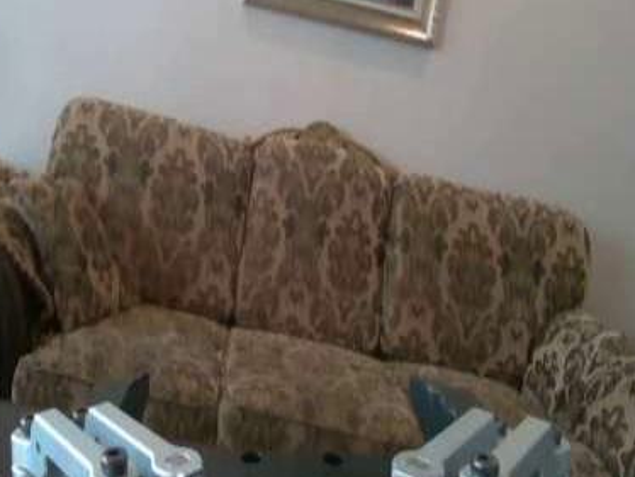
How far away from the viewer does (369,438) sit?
4.649 feet

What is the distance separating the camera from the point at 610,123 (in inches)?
95.16

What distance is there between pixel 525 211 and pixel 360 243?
24.18 inches

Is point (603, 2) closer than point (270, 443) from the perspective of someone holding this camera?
No

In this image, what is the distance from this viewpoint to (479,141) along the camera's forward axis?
2.36m

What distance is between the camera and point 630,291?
2.48 meters

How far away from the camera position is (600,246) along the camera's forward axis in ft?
8.05

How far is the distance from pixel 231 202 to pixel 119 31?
744mm

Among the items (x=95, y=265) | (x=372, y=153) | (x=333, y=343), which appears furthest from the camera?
(x=372, y=153)

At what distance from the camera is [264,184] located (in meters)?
2.00

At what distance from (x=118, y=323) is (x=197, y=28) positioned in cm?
103.5

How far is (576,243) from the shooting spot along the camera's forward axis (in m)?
2.12

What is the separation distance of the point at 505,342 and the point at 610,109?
94.1 centimetres

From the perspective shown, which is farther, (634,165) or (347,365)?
(634,165)

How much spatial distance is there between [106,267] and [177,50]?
842 mm

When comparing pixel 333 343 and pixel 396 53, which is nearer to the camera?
pixel 333 343

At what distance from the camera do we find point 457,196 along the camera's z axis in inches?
82.34

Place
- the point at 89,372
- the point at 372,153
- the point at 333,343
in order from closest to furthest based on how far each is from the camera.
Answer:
the point at 89,372, the point at 333,343, the point at 372,153

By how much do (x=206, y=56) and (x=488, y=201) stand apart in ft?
3.82

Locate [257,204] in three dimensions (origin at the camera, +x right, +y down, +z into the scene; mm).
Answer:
(-223, -95, 1991)

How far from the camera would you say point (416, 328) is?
2.00m

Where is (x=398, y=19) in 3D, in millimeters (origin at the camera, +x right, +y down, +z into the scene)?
(322, -673, 2280)

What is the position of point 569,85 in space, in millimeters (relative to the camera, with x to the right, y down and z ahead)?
(1026, -476, 2385)
